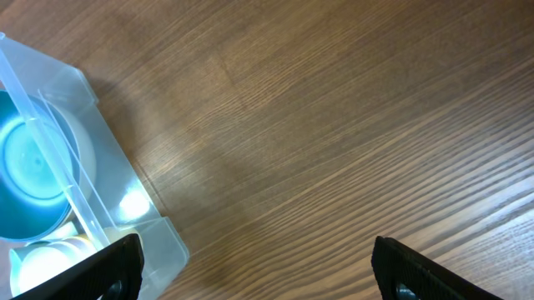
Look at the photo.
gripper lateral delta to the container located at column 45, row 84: Left by 26.5 centimetres
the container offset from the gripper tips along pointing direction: 25.1 centimetres
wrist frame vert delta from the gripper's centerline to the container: Up by 0.8 centimetres
